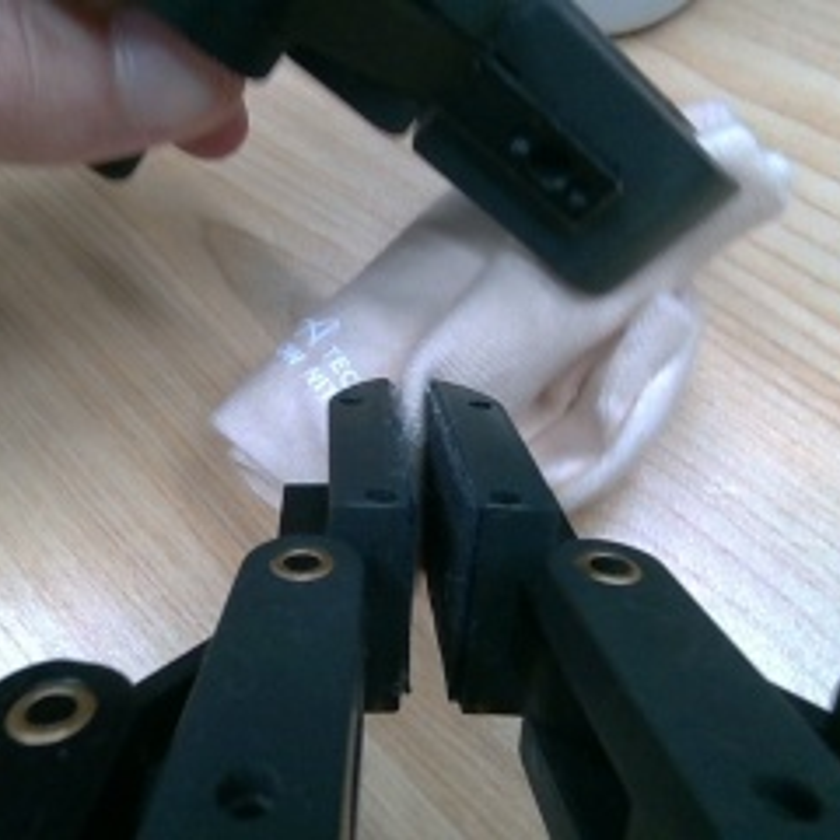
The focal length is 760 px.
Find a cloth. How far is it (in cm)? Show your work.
Pixel: (456, 313)
Endpoints: (425, 216), (635, 456)
Apparent size = √((635 - 425)² + (456 - 216)²) = 319 px
True size ≈ 5.0 cm
Distance from the camera = focal length × true size / apparent size = 760 × 5.0 / 319 = 11.9 cm
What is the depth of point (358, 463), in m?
0.079
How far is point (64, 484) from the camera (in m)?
0.137
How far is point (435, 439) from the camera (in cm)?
9.1
